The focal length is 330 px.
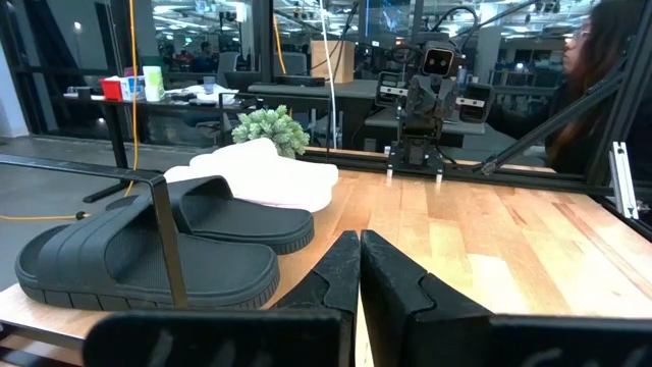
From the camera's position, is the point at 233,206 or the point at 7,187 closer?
the point at 233,206

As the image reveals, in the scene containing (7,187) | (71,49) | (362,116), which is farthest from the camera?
(71,49)

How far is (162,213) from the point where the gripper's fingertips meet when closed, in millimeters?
133

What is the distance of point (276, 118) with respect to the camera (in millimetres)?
642

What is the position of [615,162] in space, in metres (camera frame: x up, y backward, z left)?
(0.048, -0.635, -0.558)

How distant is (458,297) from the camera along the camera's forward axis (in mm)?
62

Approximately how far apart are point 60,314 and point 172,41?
377.9cm

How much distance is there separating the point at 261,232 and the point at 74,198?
2.939 metres

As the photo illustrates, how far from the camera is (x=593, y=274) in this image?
417 millimetres

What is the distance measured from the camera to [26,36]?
367.5 cm

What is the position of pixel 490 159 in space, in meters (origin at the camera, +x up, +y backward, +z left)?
(0.061, -0.726, -0.357)

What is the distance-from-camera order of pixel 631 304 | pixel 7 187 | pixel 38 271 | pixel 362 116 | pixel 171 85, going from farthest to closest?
pixel 7 187, pixel 171 85, pixel 362 116, pixel 631 304, pixel 38 271

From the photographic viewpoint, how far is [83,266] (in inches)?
10.07

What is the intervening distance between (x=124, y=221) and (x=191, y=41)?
143.67 inches

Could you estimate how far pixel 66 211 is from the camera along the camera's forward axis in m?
2.355

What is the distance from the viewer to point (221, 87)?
7.282 ft

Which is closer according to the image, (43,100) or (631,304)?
(631,304)

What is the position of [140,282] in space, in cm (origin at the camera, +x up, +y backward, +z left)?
(-7.6, -26.1, 15.1)

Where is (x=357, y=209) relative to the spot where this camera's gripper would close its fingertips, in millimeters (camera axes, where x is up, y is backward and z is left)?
(-20, -467, -39)

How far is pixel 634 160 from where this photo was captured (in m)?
0.643

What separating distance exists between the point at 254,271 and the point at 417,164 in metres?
0.544

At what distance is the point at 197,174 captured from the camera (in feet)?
1.570

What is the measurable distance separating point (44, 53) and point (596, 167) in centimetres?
506.7

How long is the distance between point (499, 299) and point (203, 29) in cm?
369.9

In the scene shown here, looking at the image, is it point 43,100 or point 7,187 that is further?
point 43,100

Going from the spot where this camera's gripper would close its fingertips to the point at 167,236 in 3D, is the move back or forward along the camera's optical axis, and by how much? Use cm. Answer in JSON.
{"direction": "forward", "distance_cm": 8.8}

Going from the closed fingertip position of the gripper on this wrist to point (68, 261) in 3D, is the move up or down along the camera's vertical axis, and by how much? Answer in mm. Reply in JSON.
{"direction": "down", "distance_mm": 40}
